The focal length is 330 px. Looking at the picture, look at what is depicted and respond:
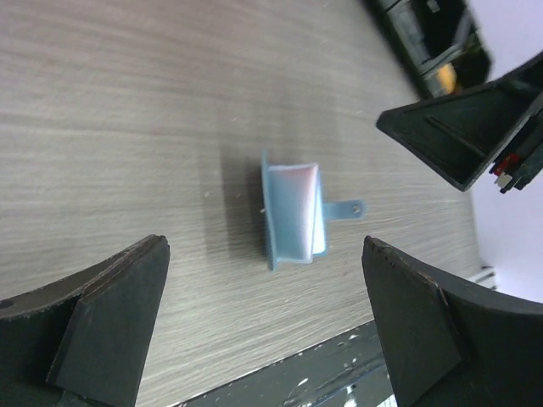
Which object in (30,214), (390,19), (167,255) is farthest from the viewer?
(390,19)

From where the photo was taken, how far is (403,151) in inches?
21.04

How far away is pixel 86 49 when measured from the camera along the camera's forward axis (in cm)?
25.7

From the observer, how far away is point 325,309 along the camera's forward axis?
38.7cm

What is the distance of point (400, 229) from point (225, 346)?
0.324 m

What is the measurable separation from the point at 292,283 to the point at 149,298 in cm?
25.0

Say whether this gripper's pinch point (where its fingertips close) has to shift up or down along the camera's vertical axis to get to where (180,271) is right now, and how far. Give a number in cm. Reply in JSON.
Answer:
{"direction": "down", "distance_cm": 3.9}

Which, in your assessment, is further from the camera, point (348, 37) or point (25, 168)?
point (348, 37)

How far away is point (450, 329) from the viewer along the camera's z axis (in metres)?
0.079

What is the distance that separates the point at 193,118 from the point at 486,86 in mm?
230

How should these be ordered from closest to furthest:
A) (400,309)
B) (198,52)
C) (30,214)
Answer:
(400,309), (30,214), (198,52)

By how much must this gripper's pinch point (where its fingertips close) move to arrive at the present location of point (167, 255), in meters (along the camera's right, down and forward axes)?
(-0.044, 0.005, 0.001)

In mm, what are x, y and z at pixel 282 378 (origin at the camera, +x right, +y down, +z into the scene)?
(11, 177, 339)

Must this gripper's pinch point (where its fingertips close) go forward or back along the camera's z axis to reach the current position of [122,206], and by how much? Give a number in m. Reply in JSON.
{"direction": "forward", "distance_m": 0.112}

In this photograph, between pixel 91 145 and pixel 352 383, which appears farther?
pixel 352 383

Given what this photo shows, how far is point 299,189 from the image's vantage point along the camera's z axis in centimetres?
32.9

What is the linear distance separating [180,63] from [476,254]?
65.9 centimetres

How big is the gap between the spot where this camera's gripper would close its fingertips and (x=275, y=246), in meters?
0.183

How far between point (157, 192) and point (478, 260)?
665mm

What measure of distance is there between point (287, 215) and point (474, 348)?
10.33 inches

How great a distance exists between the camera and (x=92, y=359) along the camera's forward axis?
8.6cm

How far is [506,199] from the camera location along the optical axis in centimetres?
68.2

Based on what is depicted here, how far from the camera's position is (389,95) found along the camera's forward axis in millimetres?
528

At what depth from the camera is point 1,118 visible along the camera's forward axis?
21.9 cm

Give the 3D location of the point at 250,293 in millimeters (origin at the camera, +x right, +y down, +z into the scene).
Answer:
(-21, 87, 326)

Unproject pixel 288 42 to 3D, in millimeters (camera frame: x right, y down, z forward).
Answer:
(20, -195, 398)

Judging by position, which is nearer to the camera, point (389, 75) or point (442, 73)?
point (389, 75)
